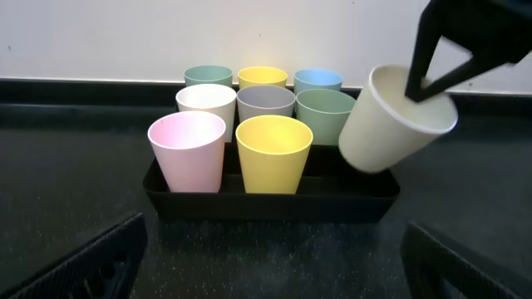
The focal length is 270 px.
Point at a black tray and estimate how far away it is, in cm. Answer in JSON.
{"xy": [274, 203], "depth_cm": 26.4}
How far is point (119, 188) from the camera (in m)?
0.31
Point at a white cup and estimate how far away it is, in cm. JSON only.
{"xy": [397, 119], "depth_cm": 19.5}
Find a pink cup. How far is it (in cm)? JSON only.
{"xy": [187, 149], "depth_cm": 24.2}
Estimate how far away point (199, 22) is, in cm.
41.8
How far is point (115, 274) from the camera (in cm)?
8.4
